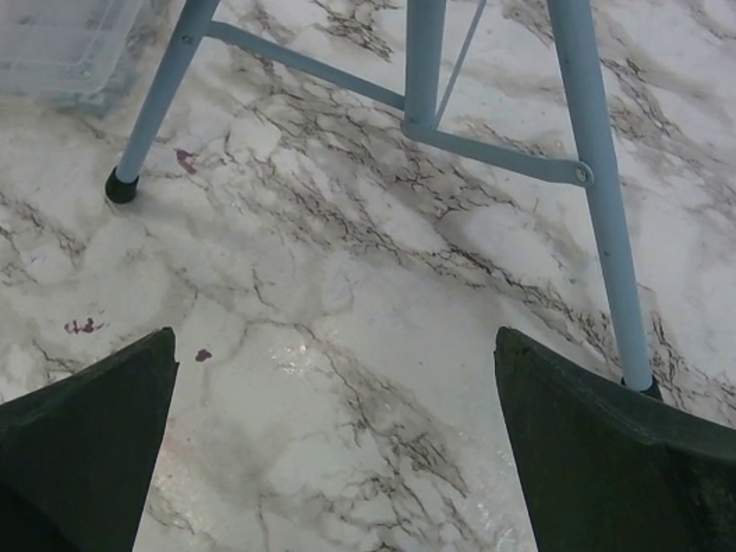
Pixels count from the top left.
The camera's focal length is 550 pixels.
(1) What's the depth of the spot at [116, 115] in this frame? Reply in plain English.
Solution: Looking through the camera, the spot at [116, 115] is about 40.7 centimeters away.
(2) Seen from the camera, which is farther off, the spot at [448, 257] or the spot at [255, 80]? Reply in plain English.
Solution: Measured from the camera, the farther of the spot at [448, 257] and the spot at [255, 80] is the spot at [255, 80].
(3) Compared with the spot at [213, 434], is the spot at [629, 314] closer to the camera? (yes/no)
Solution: yes
